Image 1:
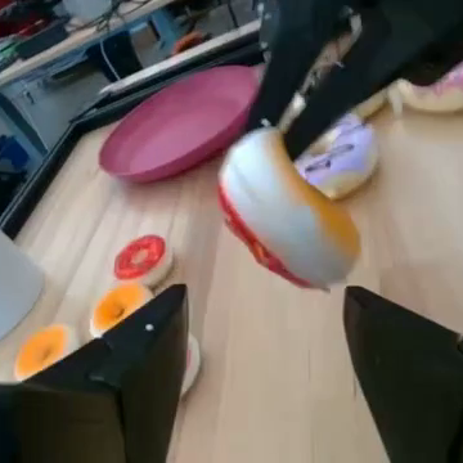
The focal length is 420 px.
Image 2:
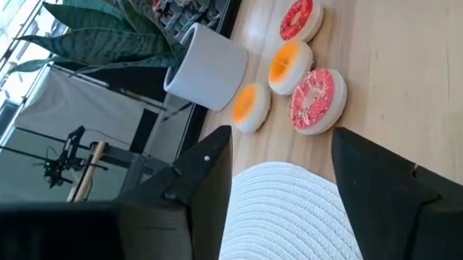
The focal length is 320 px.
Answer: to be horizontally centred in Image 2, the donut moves left.
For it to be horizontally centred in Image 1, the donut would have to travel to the right.
